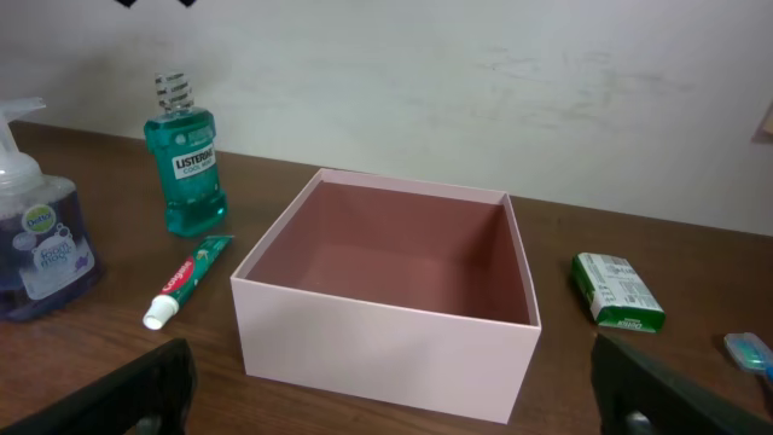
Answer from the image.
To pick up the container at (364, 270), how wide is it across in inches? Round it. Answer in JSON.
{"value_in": 8}
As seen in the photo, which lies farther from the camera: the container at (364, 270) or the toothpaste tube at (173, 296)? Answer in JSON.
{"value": "container"}
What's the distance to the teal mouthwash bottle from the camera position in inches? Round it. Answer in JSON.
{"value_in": 16}
